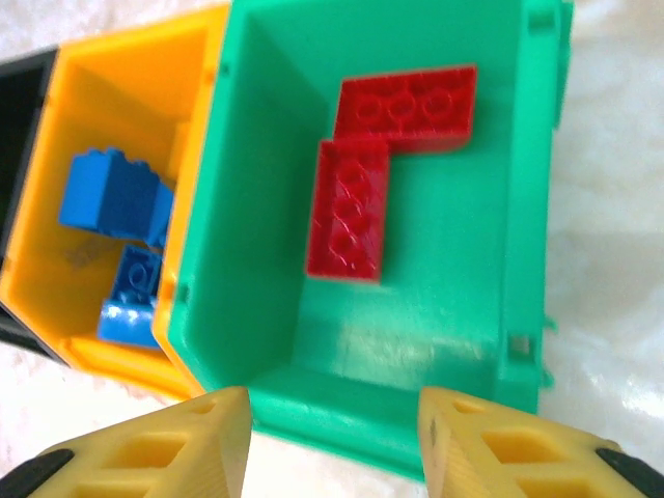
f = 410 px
In the wrist camera image, pointing straight at the red lego at (420, 111) requires the gripper to move up.
Projected onto the approach axis, the distance from the fingertips to the red lego at (420, 111) comes to 12 centimeters.
The side offset from the fingertips to the red lego at (420, 111) works out to 4 centimeters to the right.
Ignoring sideways offset, the green container at (335, 358) is ahead of the fingertips along the gripper's axis by 9 centimeters.
